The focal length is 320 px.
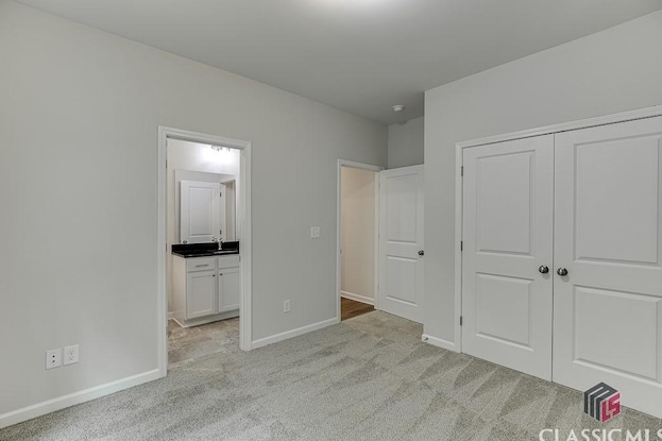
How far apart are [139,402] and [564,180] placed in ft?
11.4

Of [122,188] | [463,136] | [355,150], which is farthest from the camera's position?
[355,150]

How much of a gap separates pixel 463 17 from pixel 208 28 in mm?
1744

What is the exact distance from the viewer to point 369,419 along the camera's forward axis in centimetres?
204

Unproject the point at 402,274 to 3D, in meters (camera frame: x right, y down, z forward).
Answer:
(0.92, 0.70, 4.18)

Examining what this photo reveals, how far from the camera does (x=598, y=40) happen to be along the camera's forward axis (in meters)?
2.30

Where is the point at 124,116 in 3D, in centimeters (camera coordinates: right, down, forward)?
(-154, -78, 240)

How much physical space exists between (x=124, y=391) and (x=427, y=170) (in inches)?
126

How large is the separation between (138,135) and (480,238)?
9.75ft

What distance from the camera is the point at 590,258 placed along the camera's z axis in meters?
2.33

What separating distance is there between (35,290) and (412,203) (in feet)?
11.8

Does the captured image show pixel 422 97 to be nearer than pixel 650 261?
No

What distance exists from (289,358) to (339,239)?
1.51 metres

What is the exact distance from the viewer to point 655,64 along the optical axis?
2.09 meters

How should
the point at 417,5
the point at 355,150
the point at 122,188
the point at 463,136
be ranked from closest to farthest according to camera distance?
the point at 417,5
the point at 122,188
the point at 463,136
the point at 355,150

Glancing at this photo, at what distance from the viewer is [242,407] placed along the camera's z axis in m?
2.16

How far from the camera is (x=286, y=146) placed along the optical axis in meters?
3.41

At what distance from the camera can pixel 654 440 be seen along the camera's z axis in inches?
72.8

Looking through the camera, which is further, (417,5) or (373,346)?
(373,346)

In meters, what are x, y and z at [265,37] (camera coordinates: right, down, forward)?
(-0.49, -1.35, 2.39)

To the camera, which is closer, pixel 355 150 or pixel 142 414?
pixel 142 414

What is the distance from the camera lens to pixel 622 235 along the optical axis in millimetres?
2194

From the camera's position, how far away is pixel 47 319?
82.8 inches
